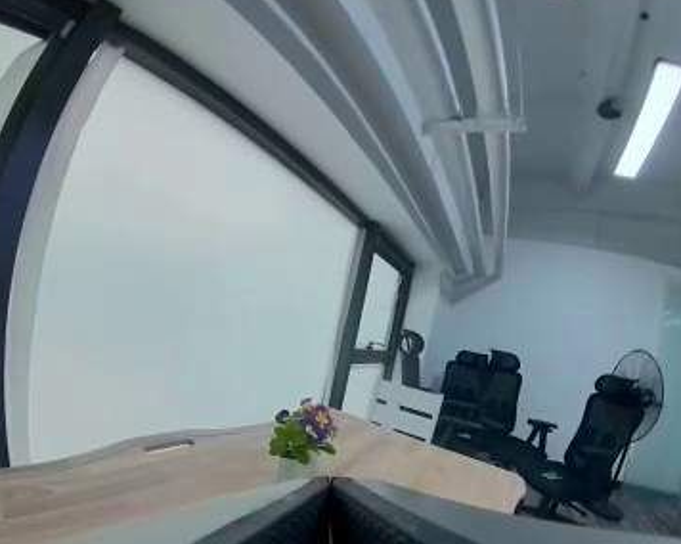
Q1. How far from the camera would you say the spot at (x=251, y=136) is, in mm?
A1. I'd say 1091 mm.

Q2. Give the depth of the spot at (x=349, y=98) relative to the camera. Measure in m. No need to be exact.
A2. I'd estimate 1.08 m.

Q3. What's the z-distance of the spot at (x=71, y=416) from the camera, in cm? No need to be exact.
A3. The depth is 56 cm.

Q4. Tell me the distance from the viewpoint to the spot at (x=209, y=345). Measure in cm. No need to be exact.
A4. The spot at (x=209, y=345) sits about 99 cm away.

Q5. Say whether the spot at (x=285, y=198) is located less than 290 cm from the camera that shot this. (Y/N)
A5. Y

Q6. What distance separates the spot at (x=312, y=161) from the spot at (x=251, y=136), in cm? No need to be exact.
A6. The distance is about 33 cm.

